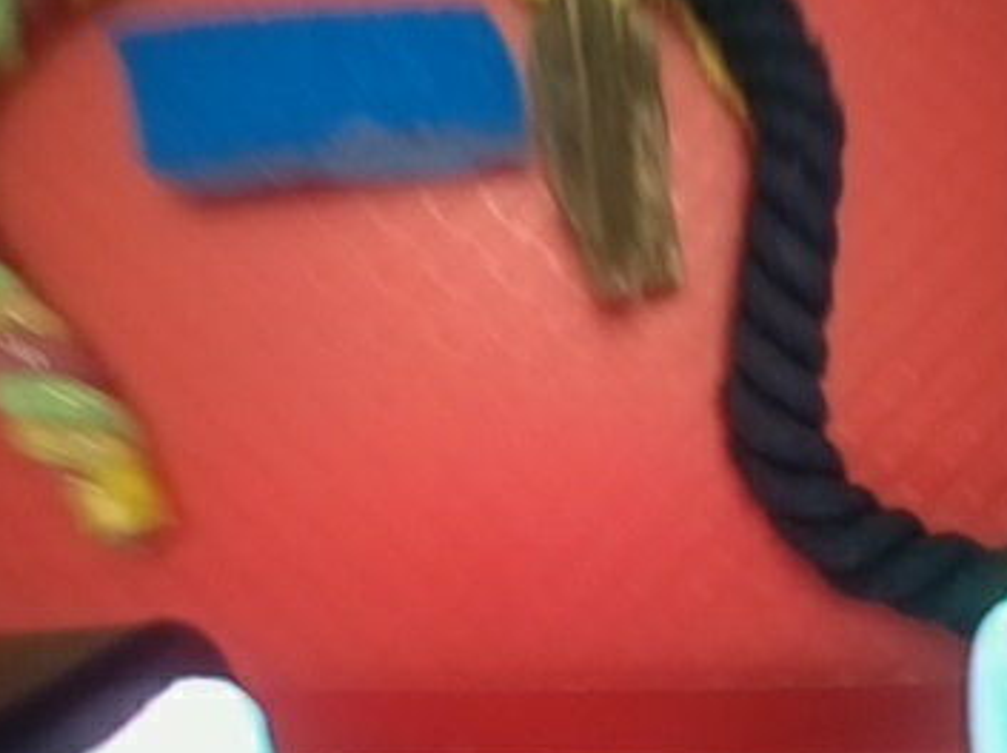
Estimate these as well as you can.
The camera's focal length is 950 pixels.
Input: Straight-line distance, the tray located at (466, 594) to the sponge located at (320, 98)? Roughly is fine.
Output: ~9 cm
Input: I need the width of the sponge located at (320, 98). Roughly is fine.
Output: ~3 cm
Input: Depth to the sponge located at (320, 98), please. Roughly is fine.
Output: ~16 cm
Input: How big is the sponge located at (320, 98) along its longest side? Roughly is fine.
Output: ~7 cm
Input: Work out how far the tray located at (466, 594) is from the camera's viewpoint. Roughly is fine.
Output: ~17 cm
